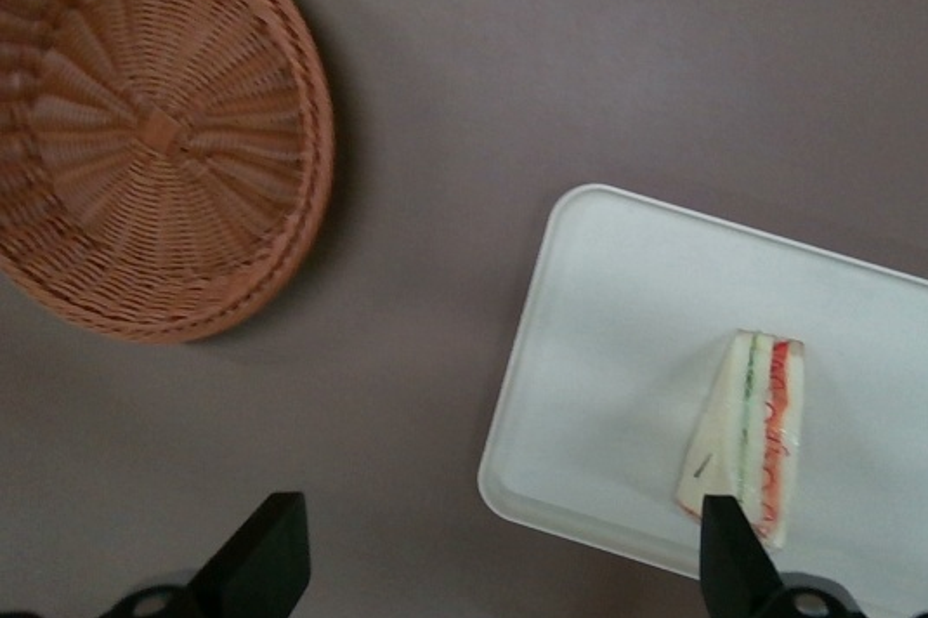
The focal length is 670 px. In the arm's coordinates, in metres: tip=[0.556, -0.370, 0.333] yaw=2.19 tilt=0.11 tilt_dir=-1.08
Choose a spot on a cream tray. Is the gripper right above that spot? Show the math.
Cream tray: at (625, 313)
Going straight down, the gripper lands at: (590, 290)
Offset right in the image ≈ 0.025 m
Offset up in the image ≈ -0.017 m
Image right, in the arm's axes = (cos(yaw), sin(yaw)) = (cos(2.19), sin(2.19)) = (-0.580, 0.814)
Image up, in the arm's axes = (-sin(yaw), cos(yaw)) = (-0.814, -0.580)
Move = offset right × image right + offset up × image up = 0.025 × (-0.580, 0.814) + (-0.017) × (-0.814, -0.580) = (-0.001, 0.030) m
New position = tip + move = (0.556, -0.370) + (-0.001, 0.030) = (0.555, -0.340) m
Distance to move = √((-0.001)² + 0.030²) = 0.030 m
Lined up (within 0.02 m)? 0.030 ≥ 0.02, so no
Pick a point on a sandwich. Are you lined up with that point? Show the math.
Sandwich: at (758, 443)
Going straight down, the gripper lands at: (590, 290)
Offset right in the image ≈ 0.111 m
Offset up in the image ≈ -0.088 m
Image right, in the arm's axes = (cos(yaw), sin(yaw)) = (cos(2.19), sin(2.19)) = (-0.580, 0.814)
Image up, in the arm's axes = (-sin(yaw), cos(yaw)) = (-0.814, -0.580)
Move = offset right × image right + offset up × image up = 0.111 × (-0.580, 0.814) + (-0.088) × (-0.814, -0.580) = (0.007, 0.141) m
New position = tip + move = (0.556, -0.370) + (0.007, 0.141) = (0.563, -0.229) m
Distance to move = √(0.007² + 0.141²) = 0.141 m
Lined up (within 0.02 m)? 0.141 ≥ 0.02, so no
